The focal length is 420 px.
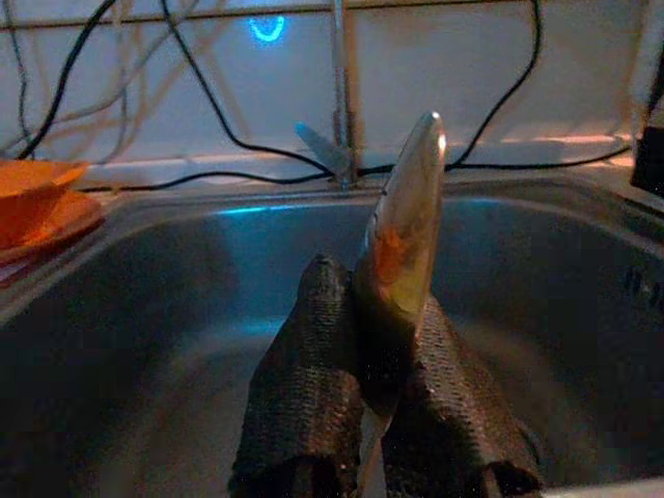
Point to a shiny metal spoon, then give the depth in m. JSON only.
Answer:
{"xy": [403, 243], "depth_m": 0.063}

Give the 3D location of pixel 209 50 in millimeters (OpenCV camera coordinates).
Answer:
(-130, -208, 450)

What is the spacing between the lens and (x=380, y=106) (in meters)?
0.47

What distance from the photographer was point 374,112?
478 mm

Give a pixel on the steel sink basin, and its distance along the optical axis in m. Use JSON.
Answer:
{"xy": [156, 312], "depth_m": 0.421}

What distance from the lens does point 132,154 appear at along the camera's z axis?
19.82 inches

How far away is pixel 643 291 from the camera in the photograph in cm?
29.3

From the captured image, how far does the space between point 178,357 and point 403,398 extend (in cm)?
42.6

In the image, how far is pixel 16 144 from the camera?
495 mm

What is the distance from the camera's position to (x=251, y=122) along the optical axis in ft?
1.59

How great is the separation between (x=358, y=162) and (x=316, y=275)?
427mm

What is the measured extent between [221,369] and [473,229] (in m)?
0.30

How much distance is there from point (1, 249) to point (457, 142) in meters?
0.46

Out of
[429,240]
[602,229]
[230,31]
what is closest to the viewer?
[429,240]

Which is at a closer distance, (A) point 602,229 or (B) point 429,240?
(B) point 429,240

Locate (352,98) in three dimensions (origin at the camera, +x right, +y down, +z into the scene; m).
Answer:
(0.025, -0.164, 0.473)

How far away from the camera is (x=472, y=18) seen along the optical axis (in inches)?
17.11

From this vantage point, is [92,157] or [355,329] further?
[92,157]

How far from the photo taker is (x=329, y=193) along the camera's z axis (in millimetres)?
442
